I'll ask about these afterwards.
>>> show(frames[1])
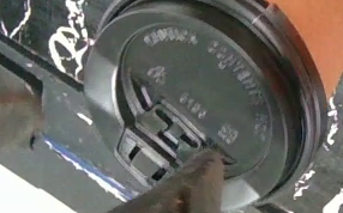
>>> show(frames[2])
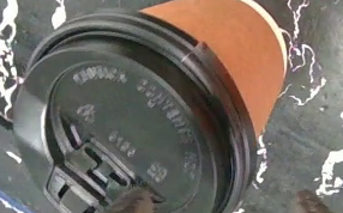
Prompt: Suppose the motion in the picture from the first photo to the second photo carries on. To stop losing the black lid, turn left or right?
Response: left

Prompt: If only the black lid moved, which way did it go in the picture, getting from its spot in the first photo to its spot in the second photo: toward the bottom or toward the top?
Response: toward the bottom

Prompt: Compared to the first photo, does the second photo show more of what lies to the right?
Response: yes

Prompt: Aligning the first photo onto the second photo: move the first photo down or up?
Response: down

